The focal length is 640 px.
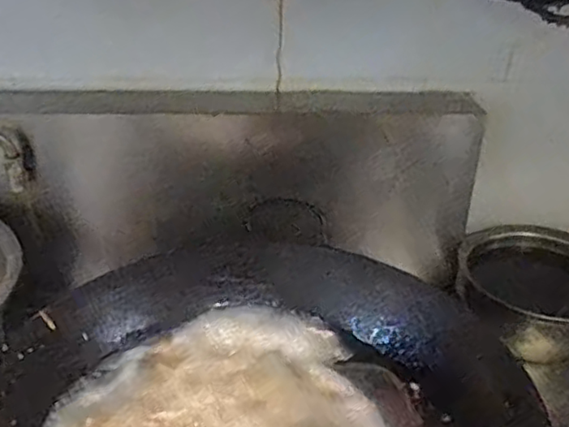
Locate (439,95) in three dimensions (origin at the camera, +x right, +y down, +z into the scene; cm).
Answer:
(27.8, -21.2, 114.9)

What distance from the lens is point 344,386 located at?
0.844 meters

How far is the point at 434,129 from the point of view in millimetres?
1199

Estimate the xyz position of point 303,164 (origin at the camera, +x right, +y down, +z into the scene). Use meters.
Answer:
(0.036, -0.096, 1.251)

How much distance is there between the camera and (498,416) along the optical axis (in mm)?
760

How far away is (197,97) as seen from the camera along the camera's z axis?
1.184 meters

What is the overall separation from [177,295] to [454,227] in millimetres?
645

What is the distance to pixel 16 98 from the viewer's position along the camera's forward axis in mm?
1170

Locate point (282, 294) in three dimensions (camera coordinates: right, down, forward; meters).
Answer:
(-0.004, 0.120, 0.956)

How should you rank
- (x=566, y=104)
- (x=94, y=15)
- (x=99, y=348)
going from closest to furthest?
(x=99, y=348) < (x=94, y=15) < (x=566, y=104)

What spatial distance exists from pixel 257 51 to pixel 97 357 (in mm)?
588

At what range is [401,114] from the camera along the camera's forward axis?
46.71 inches

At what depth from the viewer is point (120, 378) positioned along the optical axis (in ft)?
2.688

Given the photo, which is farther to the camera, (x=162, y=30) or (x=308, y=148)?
(x=308, y=148)

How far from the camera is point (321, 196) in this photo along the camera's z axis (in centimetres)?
129.4

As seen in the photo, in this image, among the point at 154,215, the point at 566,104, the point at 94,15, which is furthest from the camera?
the point at 566,104

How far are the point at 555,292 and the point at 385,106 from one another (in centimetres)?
47.4

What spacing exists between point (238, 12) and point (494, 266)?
0.661 meters

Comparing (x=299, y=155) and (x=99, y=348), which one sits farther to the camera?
(x=299, y=155)

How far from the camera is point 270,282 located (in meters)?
0.958

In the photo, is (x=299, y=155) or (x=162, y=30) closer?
(x=162, y=30)

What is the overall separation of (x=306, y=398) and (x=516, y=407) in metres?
0.250

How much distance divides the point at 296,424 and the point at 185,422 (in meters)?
0.131
